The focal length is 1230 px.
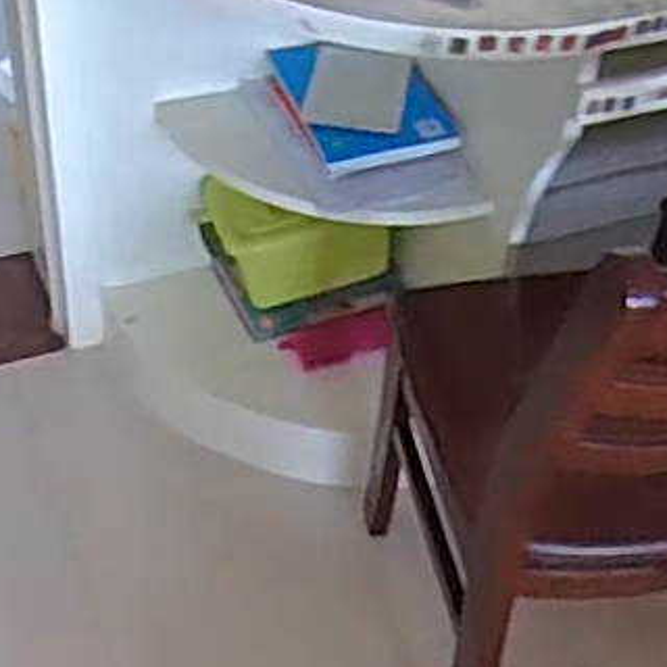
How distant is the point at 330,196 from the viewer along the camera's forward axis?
64.40 inches

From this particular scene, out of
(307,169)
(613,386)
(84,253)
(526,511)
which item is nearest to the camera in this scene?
(613,386)

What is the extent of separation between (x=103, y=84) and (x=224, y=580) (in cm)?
71.0

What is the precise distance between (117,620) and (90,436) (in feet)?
0.975

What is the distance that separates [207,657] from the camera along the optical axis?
166.4 centimetres

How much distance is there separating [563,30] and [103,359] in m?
0.935

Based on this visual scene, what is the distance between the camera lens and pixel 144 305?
1841mm

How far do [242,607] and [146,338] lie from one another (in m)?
0.431

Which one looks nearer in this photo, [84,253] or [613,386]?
[613,386]

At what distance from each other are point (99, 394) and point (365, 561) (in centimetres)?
48.6

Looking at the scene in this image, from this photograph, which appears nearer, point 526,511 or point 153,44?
point 526,511

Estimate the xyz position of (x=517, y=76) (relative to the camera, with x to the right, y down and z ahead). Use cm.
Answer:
(23.1, -32.2, 154.4)

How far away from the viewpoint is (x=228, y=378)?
182.1cm

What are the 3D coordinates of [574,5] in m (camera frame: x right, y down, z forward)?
(0.253, -0.344, 1.294)

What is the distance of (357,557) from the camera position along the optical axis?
5.699 ft

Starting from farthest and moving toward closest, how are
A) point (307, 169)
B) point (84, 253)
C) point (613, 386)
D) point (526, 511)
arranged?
1. point (84, 253)
2. point (307, 169)
3. point (526, 511)
4. point (613, 386)

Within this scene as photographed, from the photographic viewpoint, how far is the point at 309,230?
1.704 meters

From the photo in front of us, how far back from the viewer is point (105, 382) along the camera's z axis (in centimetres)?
188.0

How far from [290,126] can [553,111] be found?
34.4 cm

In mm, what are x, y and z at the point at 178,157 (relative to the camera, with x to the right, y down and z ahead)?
(-220, -250, 1746)

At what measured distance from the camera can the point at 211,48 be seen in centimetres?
169.6

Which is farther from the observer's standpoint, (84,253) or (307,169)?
(84,253)

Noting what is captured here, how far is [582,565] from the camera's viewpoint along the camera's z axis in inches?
49.04
